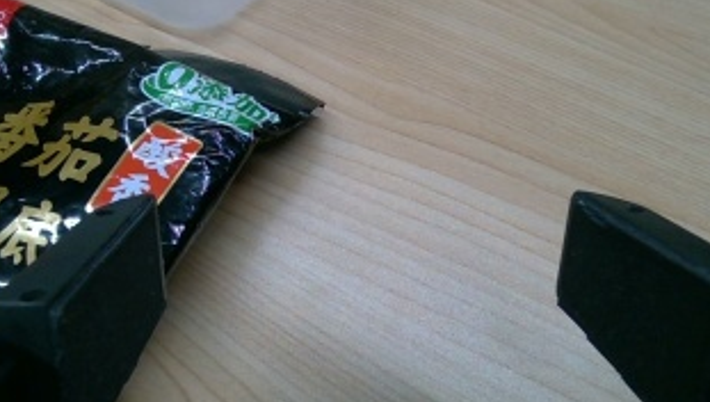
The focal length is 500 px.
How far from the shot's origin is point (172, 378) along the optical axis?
13.0 cm

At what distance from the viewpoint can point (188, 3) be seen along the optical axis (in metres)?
0.199

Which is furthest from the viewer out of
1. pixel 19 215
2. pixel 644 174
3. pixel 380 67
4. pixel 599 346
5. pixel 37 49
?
pixel 380 67

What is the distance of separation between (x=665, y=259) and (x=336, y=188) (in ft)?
0.355

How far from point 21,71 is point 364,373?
0.472 ft

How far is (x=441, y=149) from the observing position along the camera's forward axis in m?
0.183

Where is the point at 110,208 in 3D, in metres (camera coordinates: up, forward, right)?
(-0.001, 0.083, -0.042)

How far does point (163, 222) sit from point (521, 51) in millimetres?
168

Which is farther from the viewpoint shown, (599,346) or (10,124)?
(10,124)

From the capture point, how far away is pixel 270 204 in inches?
6.42

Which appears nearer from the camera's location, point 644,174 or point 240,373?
point 240,373

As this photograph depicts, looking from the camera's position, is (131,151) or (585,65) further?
(585,65)

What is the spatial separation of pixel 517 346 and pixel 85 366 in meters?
0.115

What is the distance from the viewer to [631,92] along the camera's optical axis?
20.9 cm

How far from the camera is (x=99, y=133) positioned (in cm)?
13.4

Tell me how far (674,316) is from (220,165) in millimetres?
106

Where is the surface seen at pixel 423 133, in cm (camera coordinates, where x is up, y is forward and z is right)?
(2.5, 18.7, 2.5)

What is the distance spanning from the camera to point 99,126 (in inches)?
5.35

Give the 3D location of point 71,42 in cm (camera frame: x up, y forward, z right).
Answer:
(5.3, 15.5, -9.4)

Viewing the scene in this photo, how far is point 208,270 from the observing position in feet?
0.486

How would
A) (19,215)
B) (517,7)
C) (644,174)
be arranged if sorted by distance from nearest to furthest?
(19,215)
(644,174)
(517,7)

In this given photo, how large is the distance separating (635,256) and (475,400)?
71 mm

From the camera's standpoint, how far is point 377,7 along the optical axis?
22.9 centimetres
